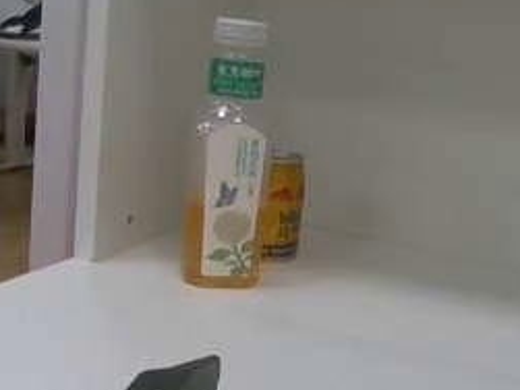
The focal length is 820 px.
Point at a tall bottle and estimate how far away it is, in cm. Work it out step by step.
Location: (230, 148)
Opposite edges: (218, 288), (238, 19)
Span in pixels = sqrt((238 - 218)^2 + (288 - 19)^2) = 270 px
Real span: about 20.4 cm
Depth = focal length * real span / span in pixels = 820 * 20.4 / 270 = 62.0 cm
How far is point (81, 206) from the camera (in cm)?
64.5
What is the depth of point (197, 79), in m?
0.758
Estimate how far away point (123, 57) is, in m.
0.640
